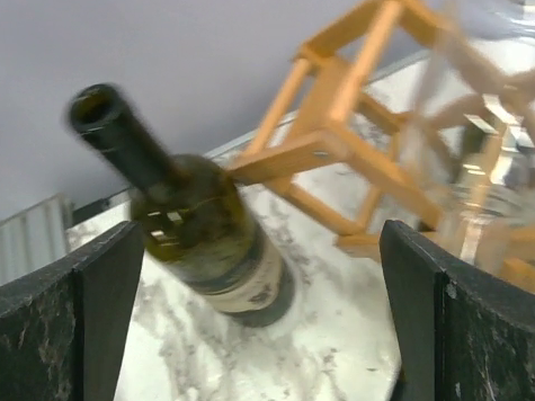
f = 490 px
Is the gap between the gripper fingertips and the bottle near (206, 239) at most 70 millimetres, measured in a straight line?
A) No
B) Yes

A

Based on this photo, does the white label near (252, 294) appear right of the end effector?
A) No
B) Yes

A

